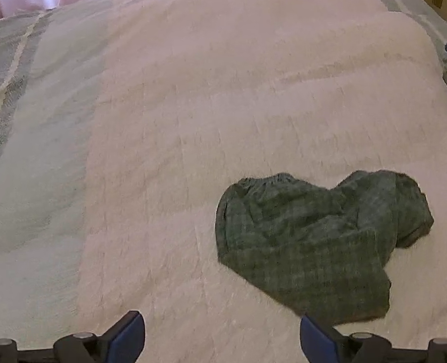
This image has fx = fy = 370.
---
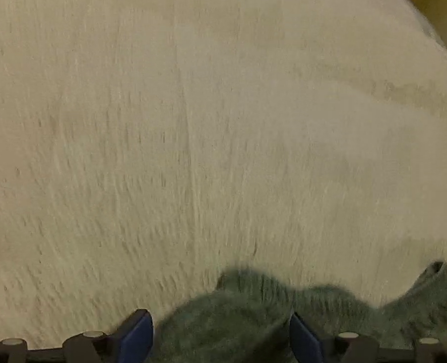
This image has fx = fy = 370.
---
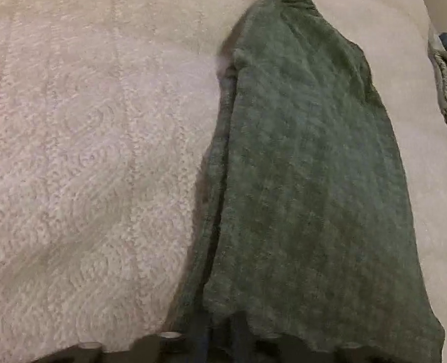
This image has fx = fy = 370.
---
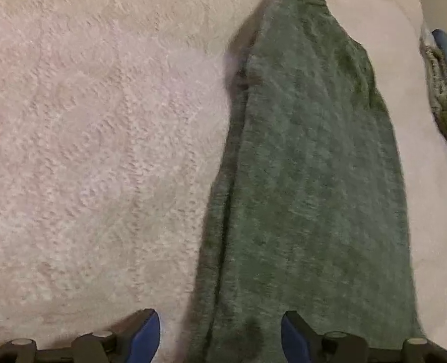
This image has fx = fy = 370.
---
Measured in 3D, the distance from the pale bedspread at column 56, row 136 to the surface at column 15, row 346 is 3 in.
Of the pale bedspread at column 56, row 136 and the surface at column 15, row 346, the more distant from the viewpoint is the pale bedspread at column 56, row 136.
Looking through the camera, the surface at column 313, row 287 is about 8 in away.
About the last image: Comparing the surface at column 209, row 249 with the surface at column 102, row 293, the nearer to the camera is the surface at column 102, row 293.
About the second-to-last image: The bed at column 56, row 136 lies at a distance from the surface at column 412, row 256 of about 12 in.
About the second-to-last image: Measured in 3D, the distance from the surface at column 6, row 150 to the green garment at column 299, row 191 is 6 in.
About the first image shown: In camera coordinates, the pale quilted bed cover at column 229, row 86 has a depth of 30 in.
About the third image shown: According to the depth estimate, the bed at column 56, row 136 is 6 in from the camera.
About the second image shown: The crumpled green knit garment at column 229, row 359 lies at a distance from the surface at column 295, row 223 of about 4 in.
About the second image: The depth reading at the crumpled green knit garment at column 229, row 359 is 5 in.
